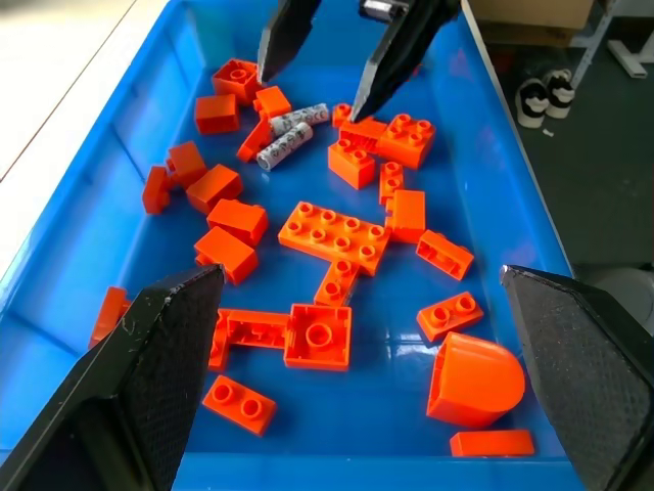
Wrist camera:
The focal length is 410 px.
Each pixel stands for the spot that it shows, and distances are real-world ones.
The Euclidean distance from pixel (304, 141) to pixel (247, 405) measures 186 mm.
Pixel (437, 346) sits 202 mm from the camera.
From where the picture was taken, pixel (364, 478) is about 123 mm away.
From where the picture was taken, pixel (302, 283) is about 224 mm away.
